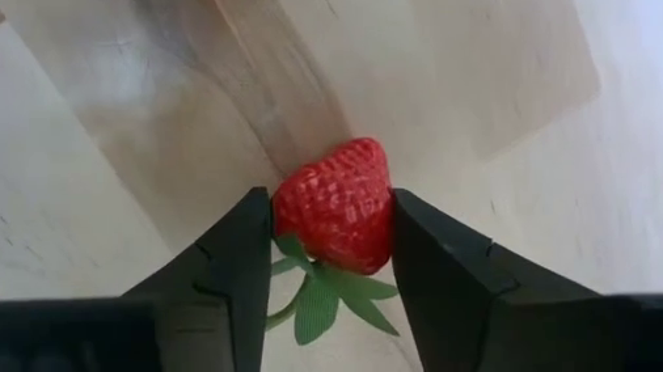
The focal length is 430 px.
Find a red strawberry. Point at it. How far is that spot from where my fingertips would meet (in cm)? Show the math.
Where the fingertips would meet: at (341, 208), depth ≈ 10.9 cm
Red strawberry: at (332, 201), depth ≈ 9.9 cm
Forward = object depth - fingertip depth = 9.9 - 10.9 = -1.0 cm
Right of the fingertips ≈ -0.3 cm
Down from the fingertips ≈ -0.3 cm
Straight-line distance = √(forward² + right² + down²) = √((-1.0)² + (-0.3)² + (-0.3)²) = 1.1 cm
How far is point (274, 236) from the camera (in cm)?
10.4
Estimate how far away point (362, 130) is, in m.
0.118
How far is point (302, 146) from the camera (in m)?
0.117
